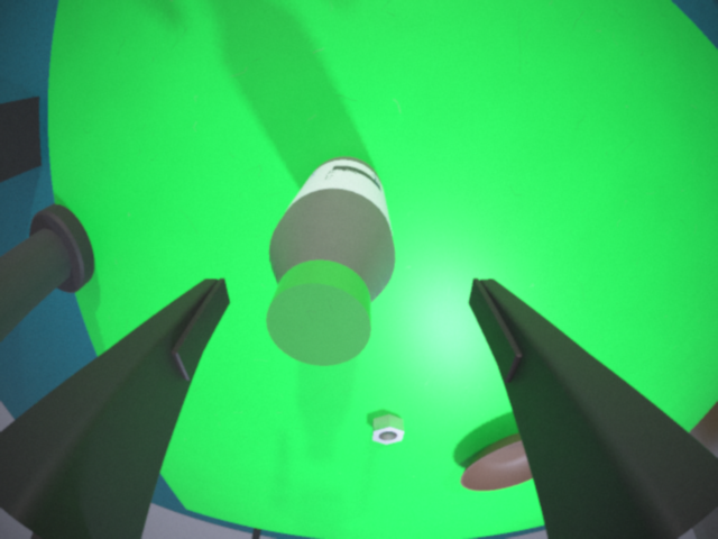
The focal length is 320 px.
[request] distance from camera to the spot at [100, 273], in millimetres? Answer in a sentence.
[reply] Along the camera's viewing axis, the spot at [100, 273] is 245 mm out.
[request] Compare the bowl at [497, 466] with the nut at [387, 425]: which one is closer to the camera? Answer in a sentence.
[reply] Of the bowl at [497, 466] and the nut at [387, 425], the one in front from the camera's view is the nut.
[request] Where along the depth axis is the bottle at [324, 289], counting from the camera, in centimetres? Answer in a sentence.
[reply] The estimated depth of the bottle at [324, 289] from the camera is 8.3 cm.
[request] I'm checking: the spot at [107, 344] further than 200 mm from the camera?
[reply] Yes
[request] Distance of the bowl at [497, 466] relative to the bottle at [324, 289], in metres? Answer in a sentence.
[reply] Measured point to point, the bottle at [324, 289] and the bowl at [497, 466] are 0.470 m apart.
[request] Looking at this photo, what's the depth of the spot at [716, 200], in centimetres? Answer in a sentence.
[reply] The depth of the spot at [716, 200] is 18.9 cm.
